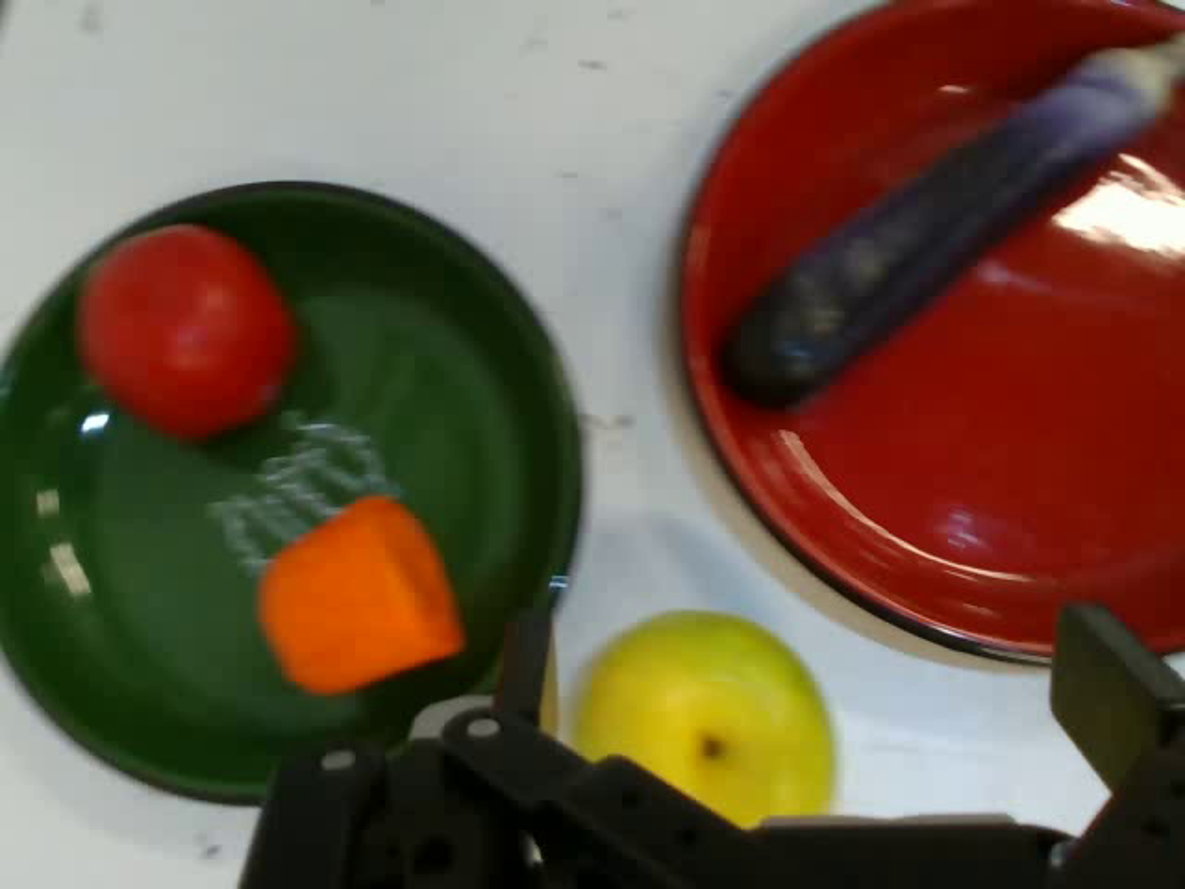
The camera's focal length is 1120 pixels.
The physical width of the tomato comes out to 6.9 cm.
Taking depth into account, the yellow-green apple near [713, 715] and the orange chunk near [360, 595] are 11.6 cm apart.
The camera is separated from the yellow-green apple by 33.8 cm.
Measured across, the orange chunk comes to 6.5 cm.
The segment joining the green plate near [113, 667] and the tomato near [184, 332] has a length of 12.5 cm.
